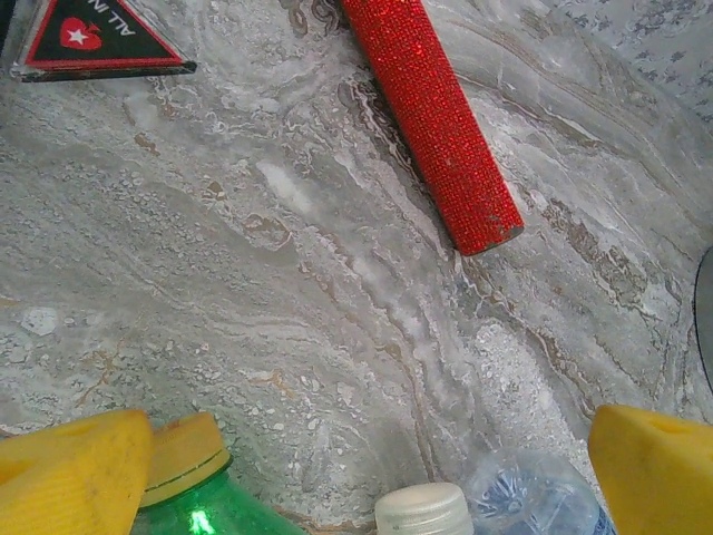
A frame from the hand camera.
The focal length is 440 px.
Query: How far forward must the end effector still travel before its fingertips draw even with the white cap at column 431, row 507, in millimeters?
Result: 50 mm
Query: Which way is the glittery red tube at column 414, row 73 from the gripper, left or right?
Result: right
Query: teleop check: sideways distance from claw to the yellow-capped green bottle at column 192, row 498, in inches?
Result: 2.1 in to the left
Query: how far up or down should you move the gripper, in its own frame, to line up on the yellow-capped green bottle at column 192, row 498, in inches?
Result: 1.9 in down
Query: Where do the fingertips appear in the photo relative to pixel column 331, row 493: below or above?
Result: above
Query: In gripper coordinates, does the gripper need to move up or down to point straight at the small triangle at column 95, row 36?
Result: up
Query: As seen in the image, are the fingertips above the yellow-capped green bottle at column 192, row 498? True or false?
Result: true
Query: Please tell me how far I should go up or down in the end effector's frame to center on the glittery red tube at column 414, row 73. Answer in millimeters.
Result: 66 mm up
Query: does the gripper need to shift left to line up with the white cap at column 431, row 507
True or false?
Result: false
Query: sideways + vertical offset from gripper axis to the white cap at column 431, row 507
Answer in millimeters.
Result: 27 mm to the right; 93 mm down
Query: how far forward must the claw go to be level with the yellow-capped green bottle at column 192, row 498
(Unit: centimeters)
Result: 1.9 cm
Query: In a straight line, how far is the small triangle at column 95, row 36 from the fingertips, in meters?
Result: 0.194 m
